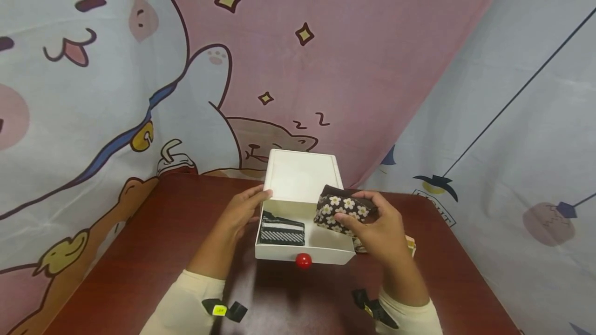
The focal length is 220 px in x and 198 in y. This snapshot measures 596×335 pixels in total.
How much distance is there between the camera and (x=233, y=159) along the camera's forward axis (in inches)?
29.20

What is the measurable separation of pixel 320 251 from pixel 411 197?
60.7 cm

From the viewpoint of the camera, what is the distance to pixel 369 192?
38.5cm

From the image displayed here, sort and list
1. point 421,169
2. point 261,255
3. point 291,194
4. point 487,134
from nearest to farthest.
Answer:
point 261,255 → point 291,194 → point 487,134 → point 421,169

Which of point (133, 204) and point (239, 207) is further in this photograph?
point (133, 204)

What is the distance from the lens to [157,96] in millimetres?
577

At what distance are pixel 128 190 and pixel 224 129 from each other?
304 mm

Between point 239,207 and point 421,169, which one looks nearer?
point 239,207

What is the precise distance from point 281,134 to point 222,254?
0.404 metres

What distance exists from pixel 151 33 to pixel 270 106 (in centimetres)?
31.2

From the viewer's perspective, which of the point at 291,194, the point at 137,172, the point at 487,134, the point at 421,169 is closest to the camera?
the point at 291,194

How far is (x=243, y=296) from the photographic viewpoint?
0.499 metres

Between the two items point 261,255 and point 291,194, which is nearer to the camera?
point 261,255

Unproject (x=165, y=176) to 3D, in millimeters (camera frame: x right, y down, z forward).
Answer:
(-456, 31, 789)

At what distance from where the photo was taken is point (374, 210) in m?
0.363

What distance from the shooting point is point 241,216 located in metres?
0.411

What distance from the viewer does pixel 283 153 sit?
1.944 feet

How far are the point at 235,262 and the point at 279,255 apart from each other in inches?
8.03

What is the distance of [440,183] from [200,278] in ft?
2.698

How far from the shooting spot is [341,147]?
2.278 feet

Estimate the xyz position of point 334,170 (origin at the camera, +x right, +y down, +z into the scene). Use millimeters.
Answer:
(109, 3, 566)

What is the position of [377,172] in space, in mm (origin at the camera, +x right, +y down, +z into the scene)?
(308, 13, 784)

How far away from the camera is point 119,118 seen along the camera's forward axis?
45.6cm
